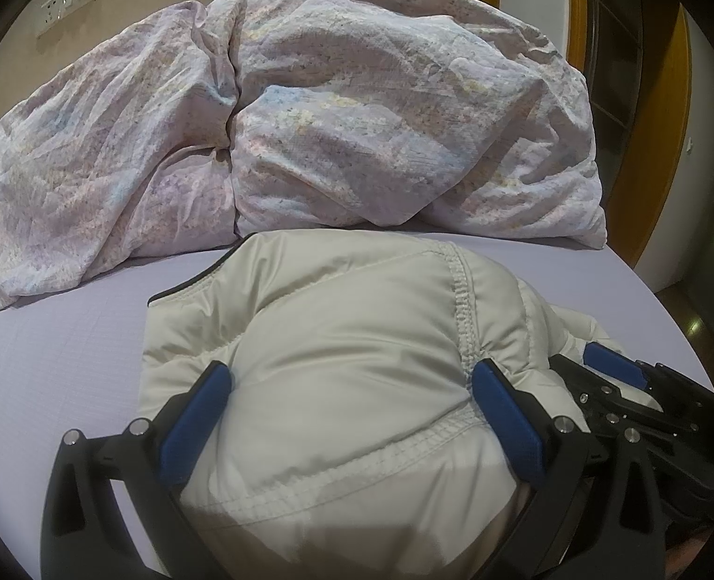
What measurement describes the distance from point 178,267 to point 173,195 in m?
0.074

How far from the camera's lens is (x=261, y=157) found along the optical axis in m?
0.250

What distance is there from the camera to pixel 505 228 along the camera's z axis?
0.328m

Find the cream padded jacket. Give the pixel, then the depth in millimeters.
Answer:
[355, 380], 95 millimeters

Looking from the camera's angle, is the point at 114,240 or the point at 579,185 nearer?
the point at 114,240

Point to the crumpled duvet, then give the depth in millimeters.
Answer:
(307, 131), 249 millimeters

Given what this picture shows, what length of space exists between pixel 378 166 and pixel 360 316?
0.209 m

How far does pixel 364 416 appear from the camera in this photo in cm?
8.8

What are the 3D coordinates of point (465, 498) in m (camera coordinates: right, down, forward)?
(0.036, 0.069, 0.072)

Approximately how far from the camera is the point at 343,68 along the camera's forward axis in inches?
9.46

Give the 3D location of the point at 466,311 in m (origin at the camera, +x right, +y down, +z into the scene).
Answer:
(0.048, 0.009, 0.119)

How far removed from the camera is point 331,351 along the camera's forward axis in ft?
0.333

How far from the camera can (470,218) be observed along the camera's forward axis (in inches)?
12.69

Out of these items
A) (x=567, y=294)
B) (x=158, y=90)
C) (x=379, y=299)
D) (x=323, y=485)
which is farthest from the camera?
(x=567, y=294)

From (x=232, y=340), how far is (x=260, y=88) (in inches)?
10.83

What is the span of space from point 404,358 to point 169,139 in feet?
0.967

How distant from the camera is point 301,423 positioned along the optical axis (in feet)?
0.283

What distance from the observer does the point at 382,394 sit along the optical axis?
93 mm

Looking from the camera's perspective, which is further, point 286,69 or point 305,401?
point 286,69

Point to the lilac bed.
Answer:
(64, 365)
